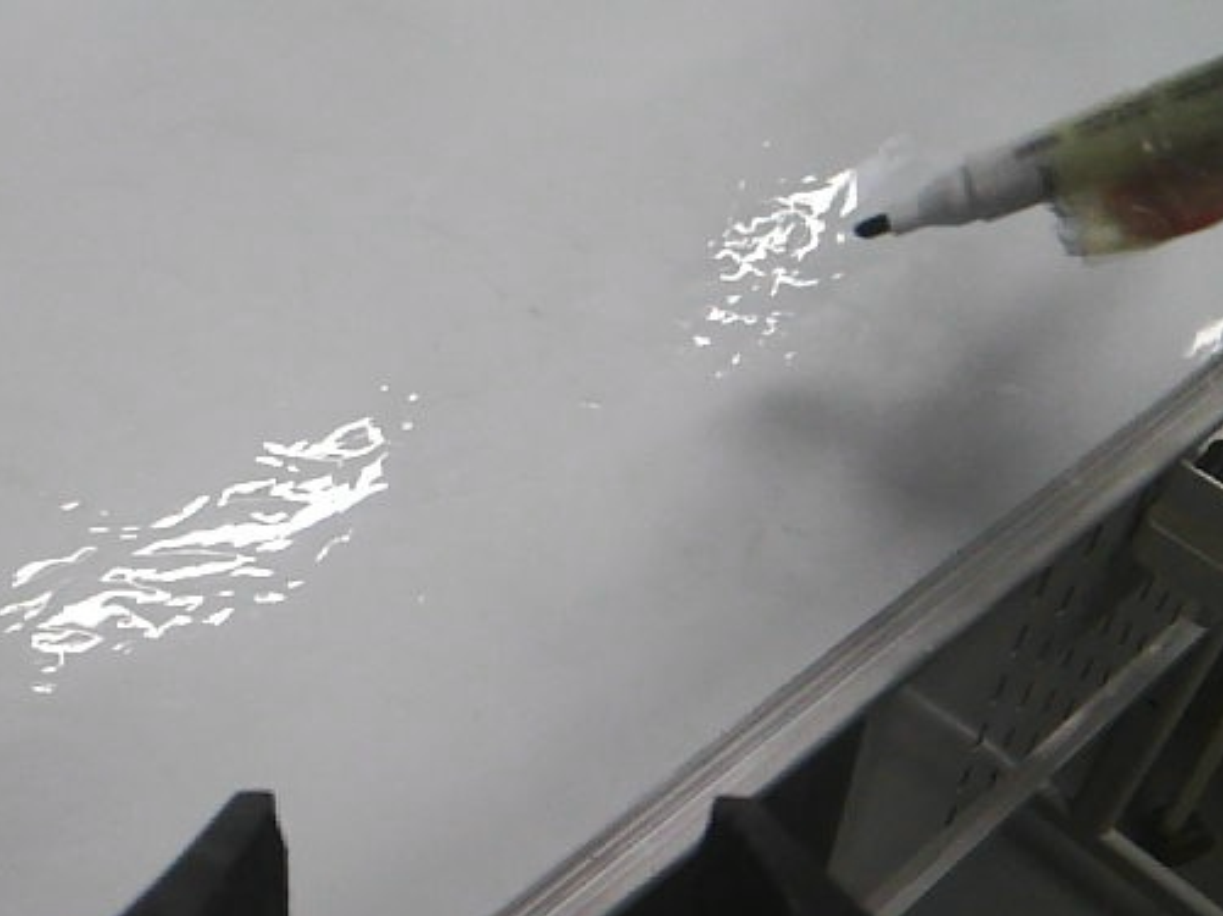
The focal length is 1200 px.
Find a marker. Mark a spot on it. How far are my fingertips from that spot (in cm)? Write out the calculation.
Where the fingertips would meet: at (485, 879), depth ≈ 11.6 cm
Marker: at (1163, 159), depth ≈ 23.6 cm
Forward = object depth − fingertip depth = 23.6 − 11.6 = 12.0 cm
Right of the fingertips ≈ 13.1 cm
Down from the fingertips ≈ -10.6 cm
Total distance = √(forward² + right² + down²) = √(12.0² + 13.1² + (-10.6)²) = 20.7 cm
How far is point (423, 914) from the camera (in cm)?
28.1
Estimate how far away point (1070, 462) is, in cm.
37.7
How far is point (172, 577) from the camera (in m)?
0.257
